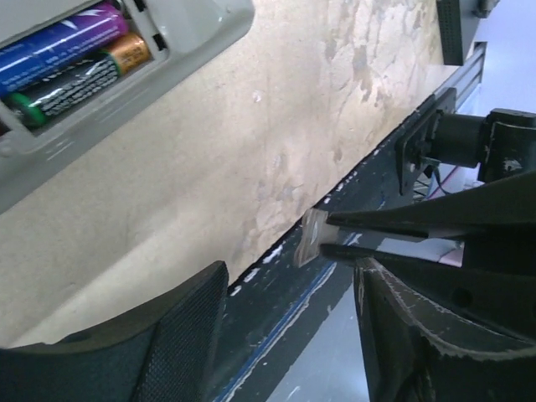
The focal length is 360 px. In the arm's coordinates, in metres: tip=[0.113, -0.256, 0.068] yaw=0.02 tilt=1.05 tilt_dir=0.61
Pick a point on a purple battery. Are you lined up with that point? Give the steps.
Purple battery: pixel (51, 48)
Spot straight below the gripper: (194, 227)
Offset right in the picture ~ -0.058 m
Offset up in the picture ~ 0.079 m
Picture right, in the arm's axes = (cos(yaw), sin(yaw)) = (cos(0.02), sin(0.02)) = (1.000, 0.020)
Picture up, in the arm's axes = (-sin(yaw), cos(yaw)) = (-0.020, 1.000)
Move = offset right * picture right + offset up * picture up = -0.058 * (1.000, 0.020) + 0.079 * (-0.020, 1.000) = (-0.060, 0.078) m
New position = tip + move = (0.113, -0.256) + (-0.060, 0.078) = (0.053, -0.178) m
Length of the move = sqrt((-0.060)**2 + 0.078**2) = 0.098 m
Lined up (within 0.02 m)? 0.098 >= 0.02, so no
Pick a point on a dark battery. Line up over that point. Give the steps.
Dark battery: pixel (41, 100)
Spot straight below the gripper: (194, 227)
Offset right in the picture ~ -0.064 m
Offset up in the picture ~ 0.066 m
Picture right, in the arm's axes = (cos(yaw), sin(yaw)) = (cos(0.02), sin(0.02)) = (1.000, 0.020)
Picture up, in the arm's axes = (-sin(yaw), cos(yaw)) = (-0.020, 1.000)
Move = offset right * picture right + offset up * picture up = -0.064 * (1.000, 0.020) + 0.066 * (-0.020, 1.000) = (-0.065, 0.065) m
New position = tip + move = (0.113, -0.256) + (-0.065, 0.065) = (0.048, -0.191) m
Length of the move = sqrt((-0.065)**2 + 0.065**2) = 0.092 m
Lined up to begin with (within 0.02 m)? 0.092 >= 0.02, so no
